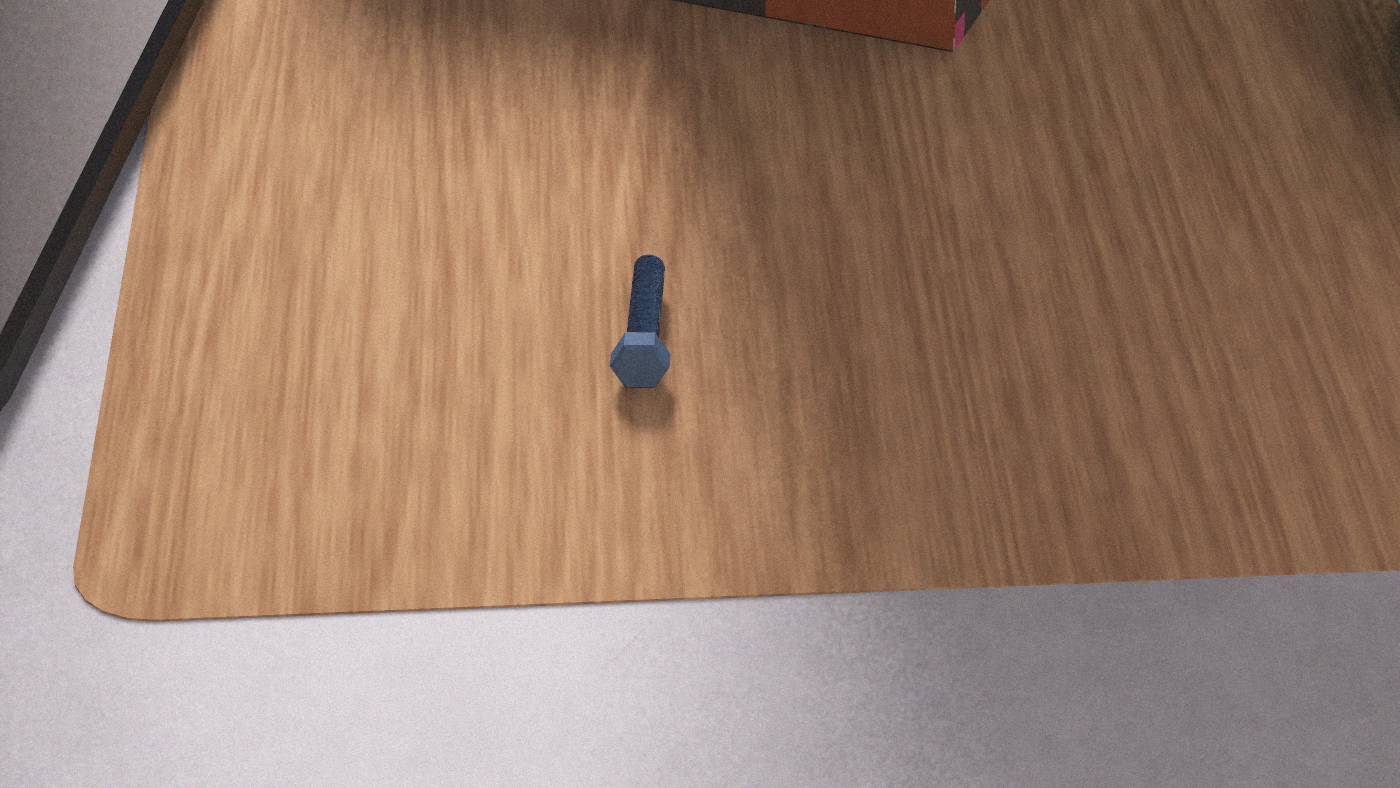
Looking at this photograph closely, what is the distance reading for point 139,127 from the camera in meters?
0.561

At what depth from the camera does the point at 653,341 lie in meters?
0.498

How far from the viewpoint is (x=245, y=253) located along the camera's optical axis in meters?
0.534

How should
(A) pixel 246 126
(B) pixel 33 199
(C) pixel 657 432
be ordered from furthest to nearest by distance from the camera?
(A) pixel 246 126, (B) pixel 33 199, (C) pixel 657 432

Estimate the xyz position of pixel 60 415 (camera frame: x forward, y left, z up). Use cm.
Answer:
(49.9, 9.5, -0.3)

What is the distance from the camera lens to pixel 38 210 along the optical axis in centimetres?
52.7

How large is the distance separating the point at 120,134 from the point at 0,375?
0.227 feet

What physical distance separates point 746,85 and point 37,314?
5.27 inches

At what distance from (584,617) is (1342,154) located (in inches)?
6.73

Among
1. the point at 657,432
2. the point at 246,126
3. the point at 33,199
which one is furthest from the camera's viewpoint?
the point at 246,126

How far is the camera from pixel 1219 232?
21.07 inches

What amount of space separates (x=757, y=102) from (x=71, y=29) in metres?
0.119

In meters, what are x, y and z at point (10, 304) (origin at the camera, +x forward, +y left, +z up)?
(0.505, 0.104, 0.014)

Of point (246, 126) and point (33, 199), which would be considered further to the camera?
point (246, 126)

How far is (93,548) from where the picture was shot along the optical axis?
0.471 meters

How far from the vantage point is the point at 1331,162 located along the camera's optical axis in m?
0.552

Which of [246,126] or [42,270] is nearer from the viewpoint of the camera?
[42,270]

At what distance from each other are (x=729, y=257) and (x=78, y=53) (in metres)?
0.122

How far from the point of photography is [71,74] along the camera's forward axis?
1.843 ft

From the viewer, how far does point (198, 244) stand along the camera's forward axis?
1.760 feet

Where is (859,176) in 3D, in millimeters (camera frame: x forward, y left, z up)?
(551, -26, 36)

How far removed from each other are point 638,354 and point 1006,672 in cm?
8.3
